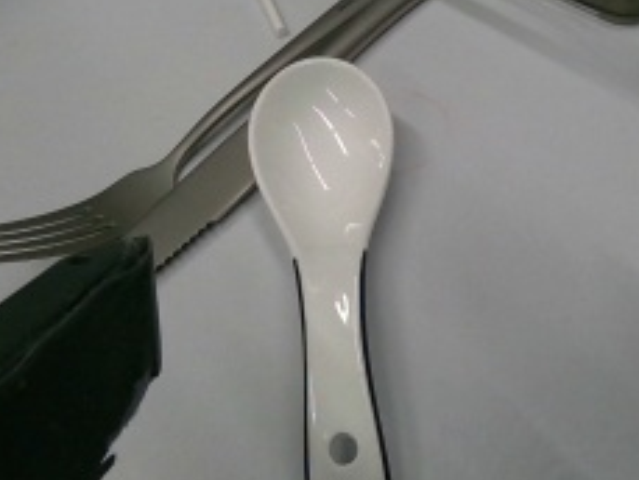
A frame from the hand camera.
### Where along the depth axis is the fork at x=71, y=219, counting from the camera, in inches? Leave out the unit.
7.6

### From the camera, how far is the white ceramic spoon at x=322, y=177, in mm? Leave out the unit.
171

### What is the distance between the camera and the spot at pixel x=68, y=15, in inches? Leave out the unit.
10.8

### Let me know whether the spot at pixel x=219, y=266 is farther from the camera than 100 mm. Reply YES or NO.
YES

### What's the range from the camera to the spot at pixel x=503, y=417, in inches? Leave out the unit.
5.2

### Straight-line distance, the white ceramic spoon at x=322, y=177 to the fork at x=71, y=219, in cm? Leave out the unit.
8.0

